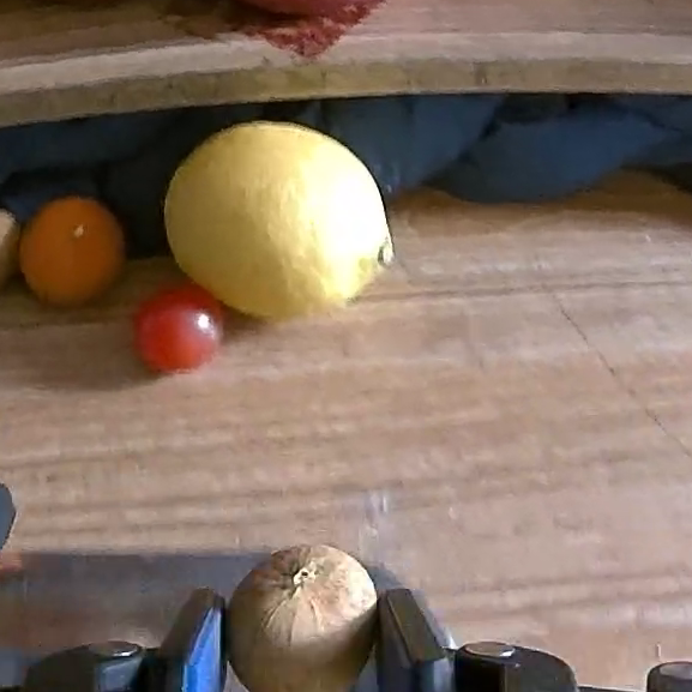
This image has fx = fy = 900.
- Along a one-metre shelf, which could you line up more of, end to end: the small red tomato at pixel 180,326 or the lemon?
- the small red tomato
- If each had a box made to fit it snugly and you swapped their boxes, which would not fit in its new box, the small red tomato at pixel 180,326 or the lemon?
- the lemon
